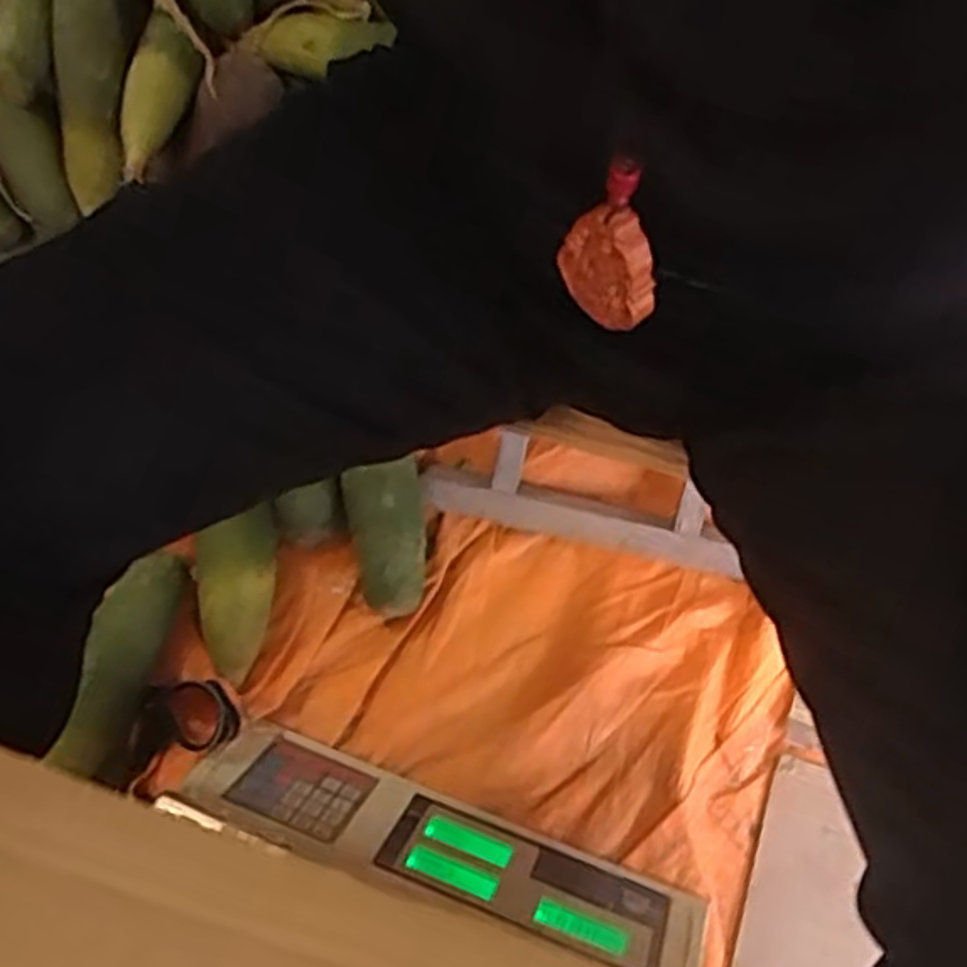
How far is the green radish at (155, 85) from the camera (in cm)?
79.3
